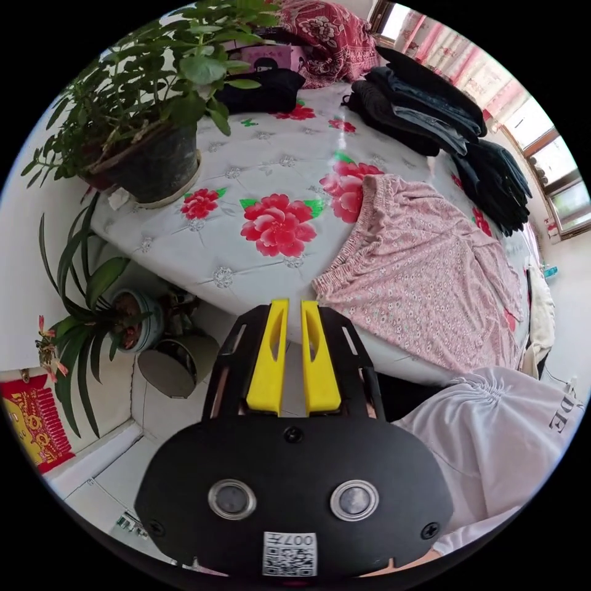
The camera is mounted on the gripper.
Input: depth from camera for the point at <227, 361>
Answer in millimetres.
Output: roughly 75 mm
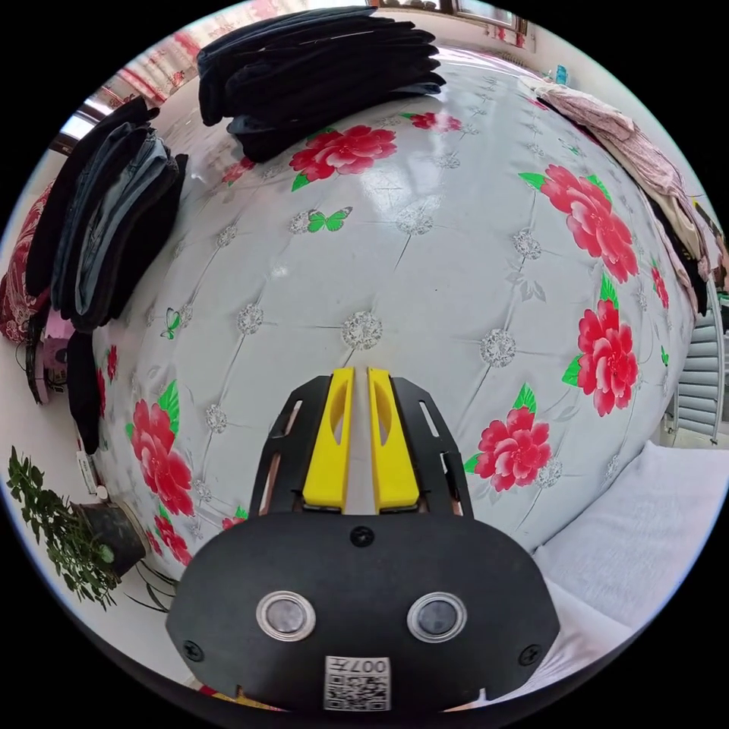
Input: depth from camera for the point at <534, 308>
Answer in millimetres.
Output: roughly 166 mm
